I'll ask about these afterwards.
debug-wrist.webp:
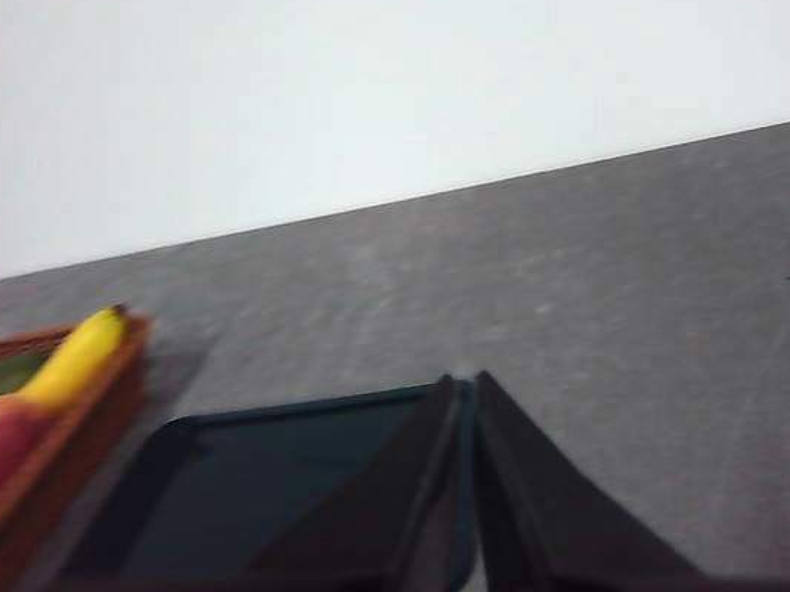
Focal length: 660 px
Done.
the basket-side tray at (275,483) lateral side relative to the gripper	Left
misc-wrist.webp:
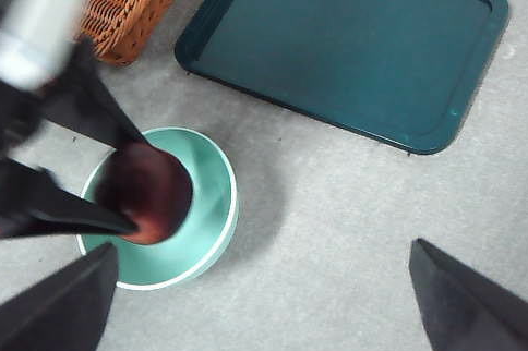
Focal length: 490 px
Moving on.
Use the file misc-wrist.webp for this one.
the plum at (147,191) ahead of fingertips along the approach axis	17 cm
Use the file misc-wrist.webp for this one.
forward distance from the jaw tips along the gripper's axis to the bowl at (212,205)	23 cm
